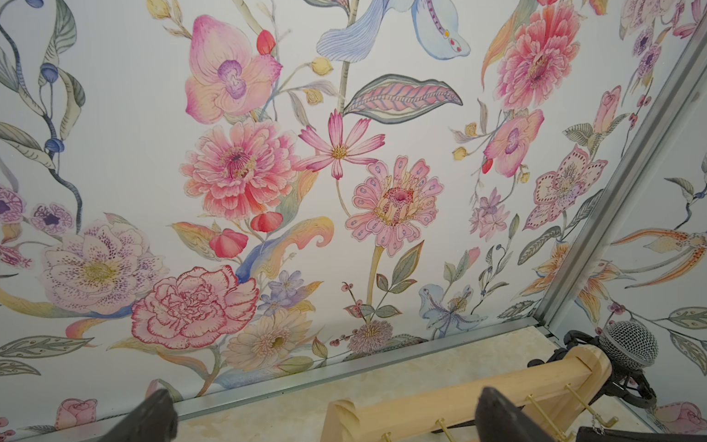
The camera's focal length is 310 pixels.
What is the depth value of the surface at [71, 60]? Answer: Roughly 0.238 m
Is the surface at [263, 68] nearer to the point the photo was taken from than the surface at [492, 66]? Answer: Yes
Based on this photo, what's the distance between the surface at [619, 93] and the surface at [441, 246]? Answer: Roughly 0.360 m
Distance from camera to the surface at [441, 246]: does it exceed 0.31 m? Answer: Yes
